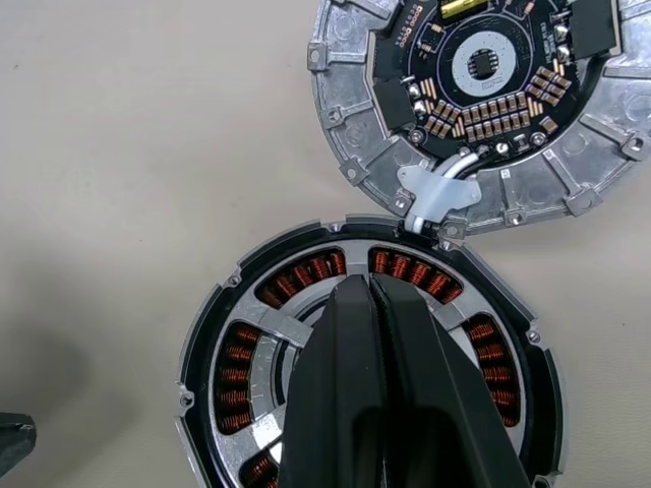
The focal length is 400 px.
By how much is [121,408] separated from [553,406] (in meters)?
0.126

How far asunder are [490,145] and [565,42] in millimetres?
28

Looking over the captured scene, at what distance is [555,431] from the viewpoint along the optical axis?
100 mm

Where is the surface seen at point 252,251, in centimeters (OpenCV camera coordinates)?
(-1.9, 0.2, 11.5)

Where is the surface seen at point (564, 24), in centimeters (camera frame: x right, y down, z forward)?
(5.7, -5.2, 9.4)

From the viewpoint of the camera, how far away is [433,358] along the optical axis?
2.55 inches

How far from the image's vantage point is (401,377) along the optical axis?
62 millimetres

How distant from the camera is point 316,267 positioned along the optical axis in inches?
4.45

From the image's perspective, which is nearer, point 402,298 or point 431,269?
point 402,298

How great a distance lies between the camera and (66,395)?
0.131 meters

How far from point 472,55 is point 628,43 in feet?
0.107

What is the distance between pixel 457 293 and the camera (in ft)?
0.355

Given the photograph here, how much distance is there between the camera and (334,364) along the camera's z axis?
0.063 metres

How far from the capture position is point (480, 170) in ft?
0.341

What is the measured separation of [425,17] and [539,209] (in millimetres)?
57

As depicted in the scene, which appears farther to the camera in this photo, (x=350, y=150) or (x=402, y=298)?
(x=350, y=150)

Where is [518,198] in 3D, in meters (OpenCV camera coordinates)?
(0.050, -0.012, 0.101)

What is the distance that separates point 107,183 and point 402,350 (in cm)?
16.0

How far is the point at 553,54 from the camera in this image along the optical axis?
0.095 metres
